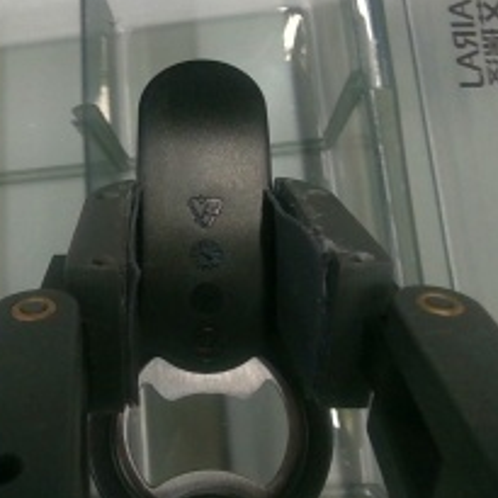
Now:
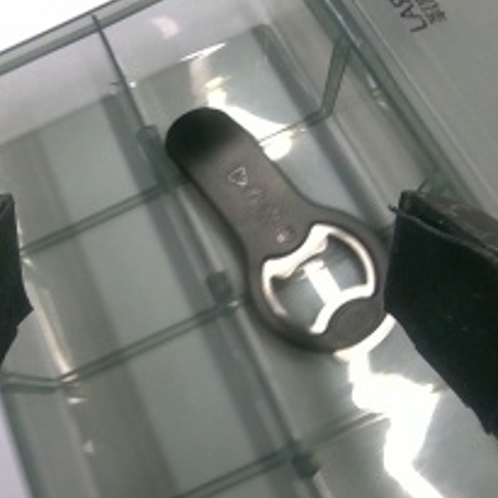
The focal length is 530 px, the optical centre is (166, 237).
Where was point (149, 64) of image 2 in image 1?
[153, 11]
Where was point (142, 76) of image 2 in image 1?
[140, 24]
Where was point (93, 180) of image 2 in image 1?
[43, 130]
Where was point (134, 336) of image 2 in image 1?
hidden
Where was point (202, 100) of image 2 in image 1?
hidden
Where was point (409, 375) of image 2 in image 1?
hidden
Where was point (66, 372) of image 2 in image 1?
out of view
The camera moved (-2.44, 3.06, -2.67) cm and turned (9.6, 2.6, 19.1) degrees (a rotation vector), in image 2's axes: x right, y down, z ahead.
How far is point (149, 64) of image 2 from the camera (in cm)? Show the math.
In image 1: (153, 11)
Lens distortion: small
With the camera's turn undone = (153, 11) rotated by (-9.6, -2.6, -19.1) degrees = (75, 127)
Parallax in x = 75 - 149 = -74 px
Pixels from centre = 75 - 166 = -91 px
Depth = (focal length * move right - pixels from centre * move ahead) / parallax = (530 * (-2.44) - (-91) * (-2.67)) / (-74) = (-1293.2 - 242.97) / (-74) = -1536.17 / (-74) = 20.8 cm
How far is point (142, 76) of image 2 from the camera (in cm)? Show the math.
In image 1: (140, 24)
Lens distortion: small
With the camera's turn undone = (140, 24) rotated by (-9.6, -2.6, -19.1) degrees = (67, 142)
Parallax in x = 67 - 142 = -75 px
Pixels from centre = 67 - 166 = -99 px
Depth = (focal length * move right - pixels from centre * move ahead) / parallax = (530 * (-2.44) - (-99) * (-2.67)) / (-75) = (-1293.2 - 264.33) / (-75) = -1557.53 / (-75) = 20.8 cm
